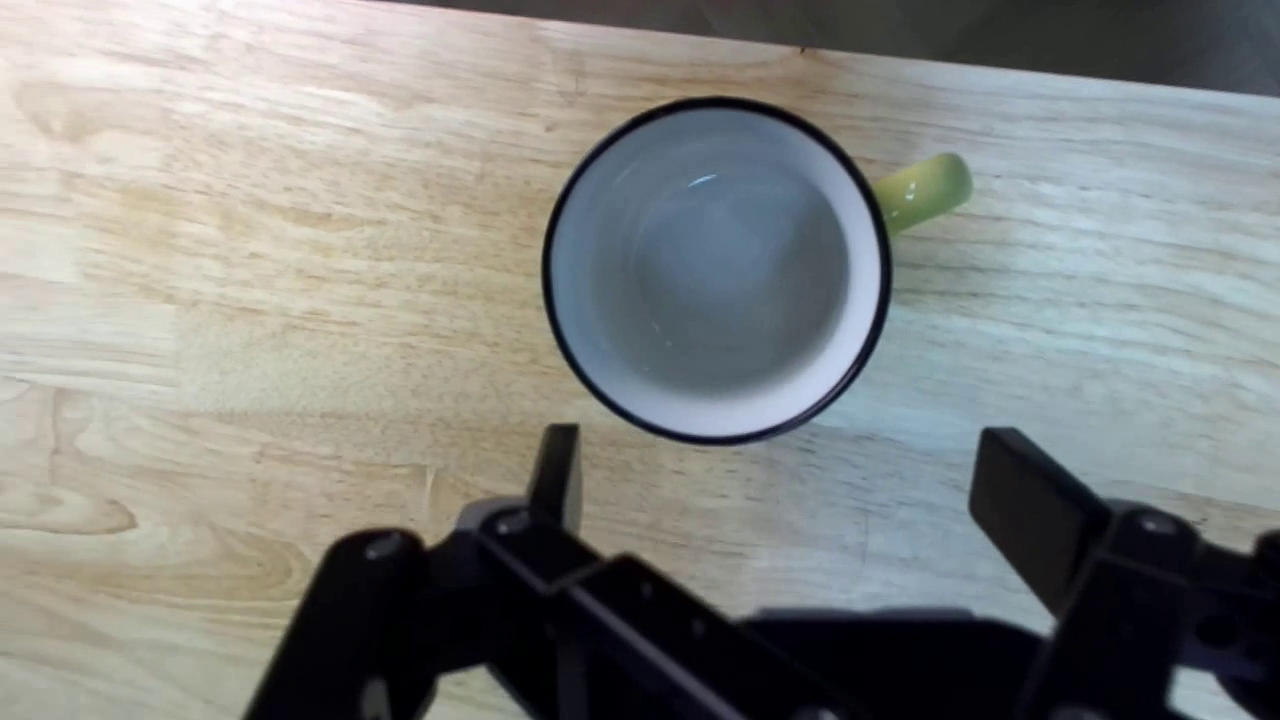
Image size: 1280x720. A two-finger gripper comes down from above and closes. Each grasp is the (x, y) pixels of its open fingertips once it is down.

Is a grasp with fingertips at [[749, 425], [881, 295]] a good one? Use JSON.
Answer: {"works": false, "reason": "too_narrow"}

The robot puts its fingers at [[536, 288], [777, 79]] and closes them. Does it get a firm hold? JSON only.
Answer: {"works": true}

